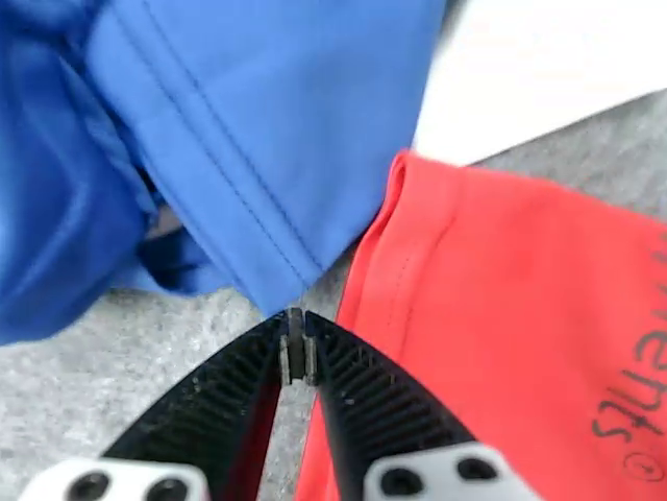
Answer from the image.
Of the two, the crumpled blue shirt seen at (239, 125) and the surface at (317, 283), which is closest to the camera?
The crumpled blue shirt seen at (239, 125)
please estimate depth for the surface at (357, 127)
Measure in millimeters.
115mm
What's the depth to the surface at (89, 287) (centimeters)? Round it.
10cm
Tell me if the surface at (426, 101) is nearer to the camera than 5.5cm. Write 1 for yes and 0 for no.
0
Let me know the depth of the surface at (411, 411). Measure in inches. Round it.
3in
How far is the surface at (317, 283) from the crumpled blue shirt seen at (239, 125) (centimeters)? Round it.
6cm
